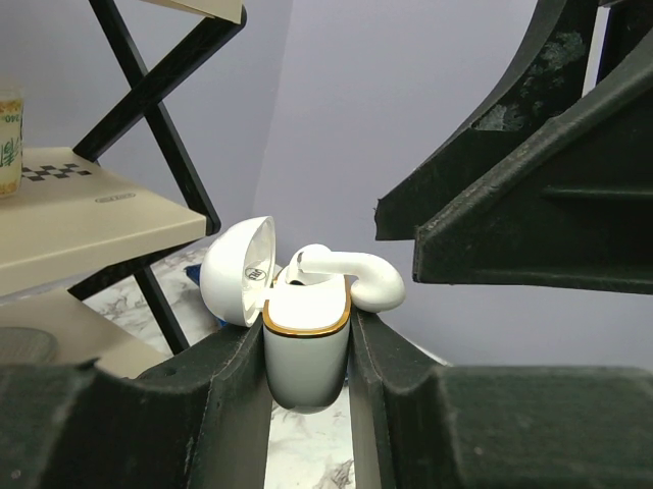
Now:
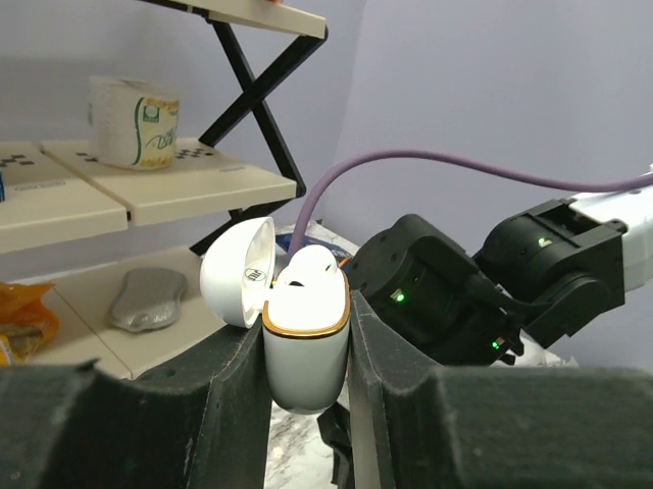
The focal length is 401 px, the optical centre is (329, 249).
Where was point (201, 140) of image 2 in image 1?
[76, 150]
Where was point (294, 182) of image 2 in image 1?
[204, 218]
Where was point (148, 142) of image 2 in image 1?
out of view
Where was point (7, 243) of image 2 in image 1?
out of view
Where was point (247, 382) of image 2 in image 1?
on the gripper
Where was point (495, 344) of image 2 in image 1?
out of view
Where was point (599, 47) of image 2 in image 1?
hidden
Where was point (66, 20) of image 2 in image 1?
out of view
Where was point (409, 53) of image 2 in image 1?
[346, 52]
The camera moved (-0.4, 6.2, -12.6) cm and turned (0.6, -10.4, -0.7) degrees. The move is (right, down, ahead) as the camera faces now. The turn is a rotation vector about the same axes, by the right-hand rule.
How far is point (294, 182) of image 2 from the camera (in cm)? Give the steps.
In image 1: (204, 218)
Lens distortion: small
Without the rotation = (204, 218) rotated by (-0.6, 10.4, 0.7) degrees = (281, 222)
Shift in y = 222 - 182 = 40 px
Pixels from centre = 222 - 249 = -27 px
Depth = (focal length * move down - pixels from centre * move ahead) / shift = (401 * 6.2 - (-27) * (-12.6)) / 40 = (2486.2 - 340.2) / 40 = 2146 / 40 = 53.6 cm
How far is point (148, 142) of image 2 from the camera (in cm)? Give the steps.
In image 1: out of view, so can't triangulate
Depth by eye ~ 48.0 cm
